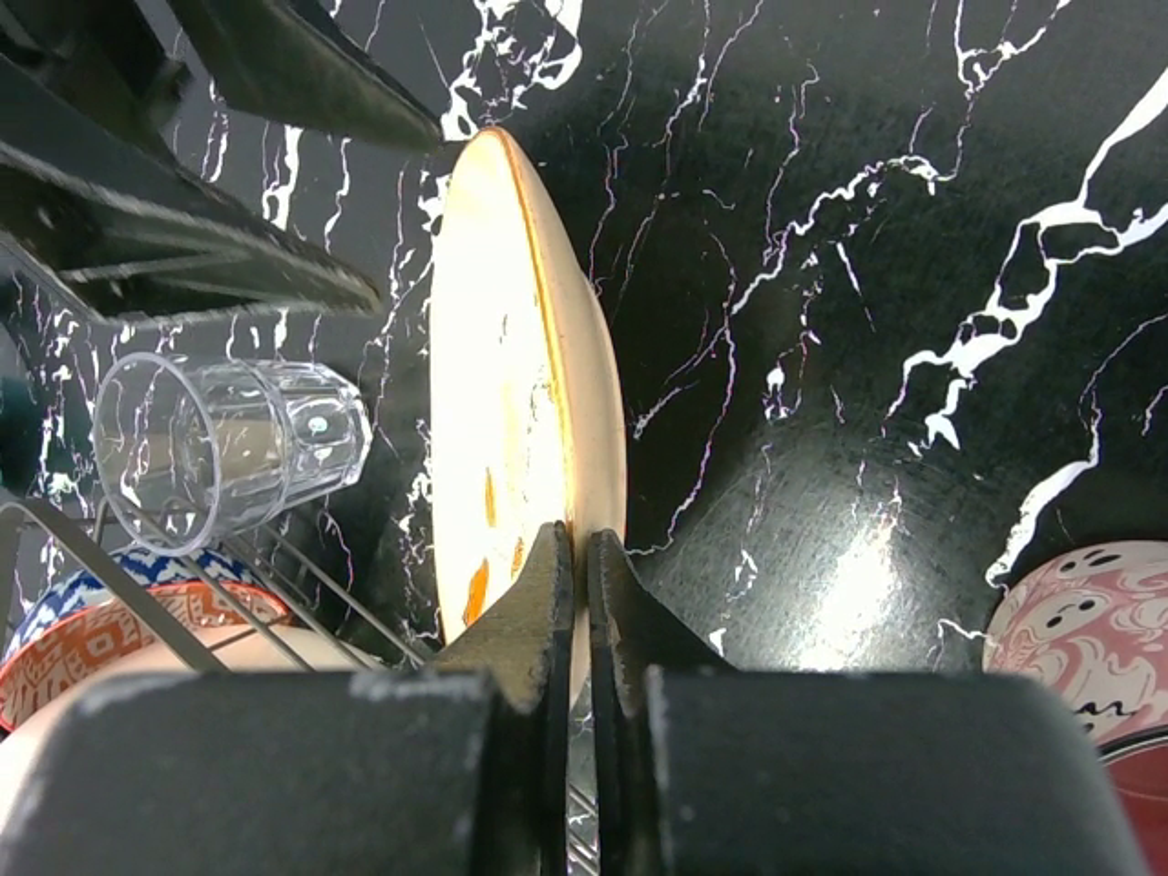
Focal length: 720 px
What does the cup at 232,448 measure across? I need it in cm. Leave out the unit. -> 7.2
